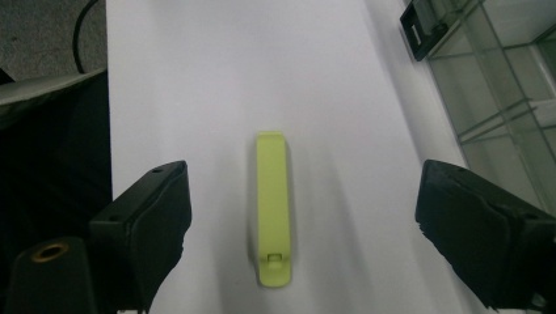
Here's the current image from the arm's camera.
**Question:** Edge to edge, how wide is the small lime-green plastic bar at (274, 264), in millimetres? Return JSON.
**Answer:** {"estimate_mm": 12}

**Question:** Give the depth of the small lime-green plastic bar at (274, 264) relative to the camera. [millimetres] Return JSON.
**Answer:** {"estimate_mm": 113}

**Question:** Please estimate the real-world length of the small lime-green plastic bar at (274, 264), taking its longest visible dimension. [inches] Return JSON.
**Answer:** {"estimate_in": 2.6}

